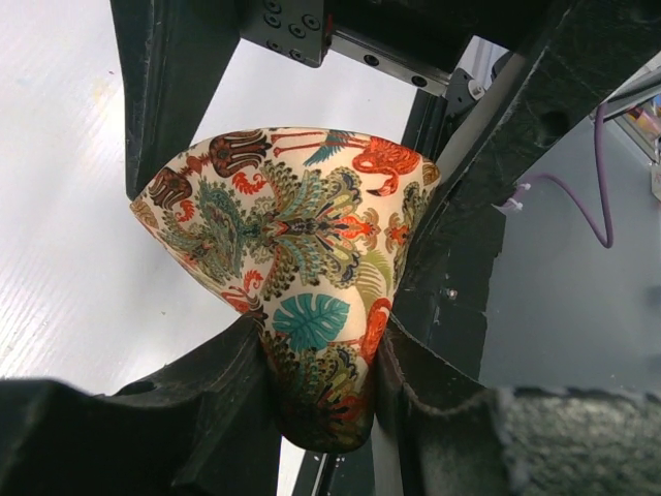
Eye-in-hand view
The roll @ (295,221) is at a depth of 10.1 centimetres.
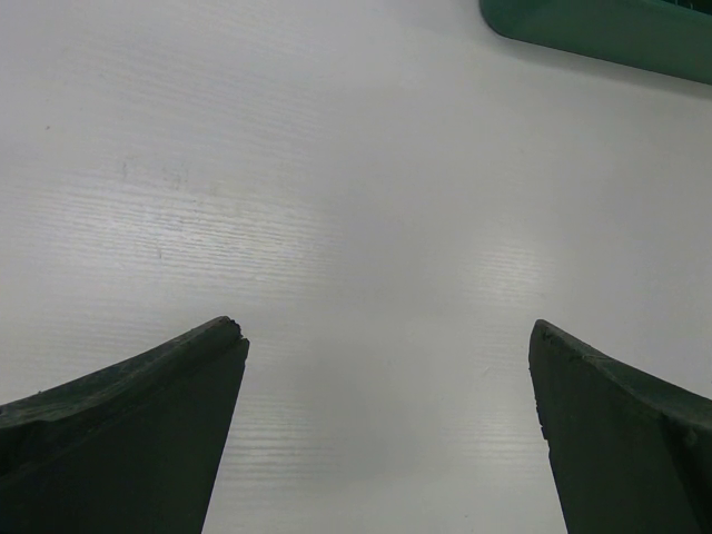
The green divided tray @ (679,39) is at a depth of 32.4 centimetres.
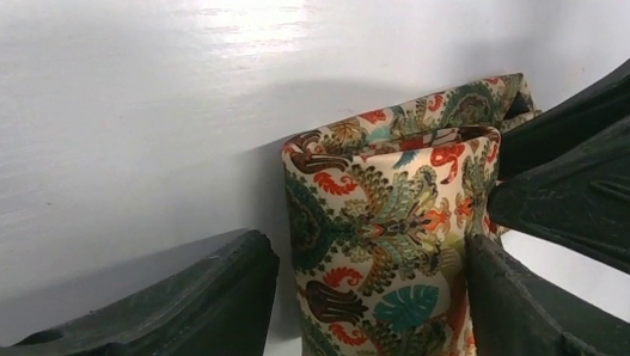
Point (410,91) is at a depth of 19.5 centimetres.
